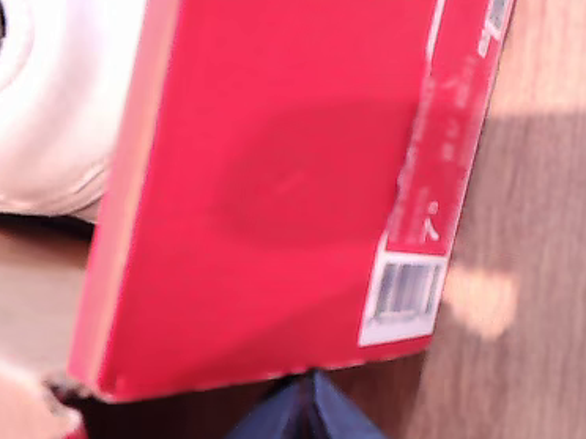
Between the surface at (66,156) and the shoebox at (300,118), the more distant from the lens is the surface at (66,156).
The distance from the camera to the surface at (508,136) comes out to 17.7cm.
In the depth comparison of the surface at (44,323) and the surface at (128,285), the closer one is the surface at (128,285).
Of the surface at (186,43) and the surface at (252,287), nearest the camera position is the surface at (186,43).
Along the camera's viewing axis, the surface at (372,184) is 13.6cm out.
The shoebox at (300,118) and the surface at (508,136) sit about 8.4cm from each other.
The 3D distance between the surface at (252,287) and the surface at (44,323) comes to 3.5cm.
